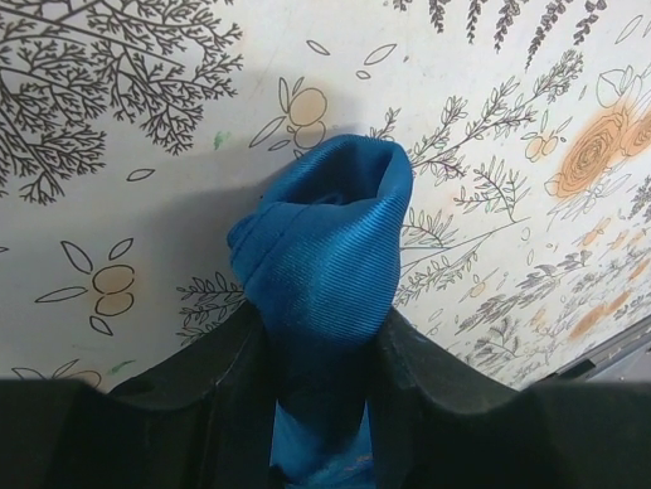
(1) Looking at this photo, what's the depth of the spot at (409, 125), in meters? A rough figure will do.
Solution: 0.14 m, roughly.
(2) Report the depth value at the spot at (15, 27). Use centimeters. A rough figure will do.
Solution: Around 8 cm.
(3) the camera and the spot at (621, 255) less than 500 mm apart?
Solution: yes
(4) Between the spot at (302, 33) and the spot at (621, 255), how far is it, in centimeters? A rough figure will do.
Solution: Estimated: 31 cm.
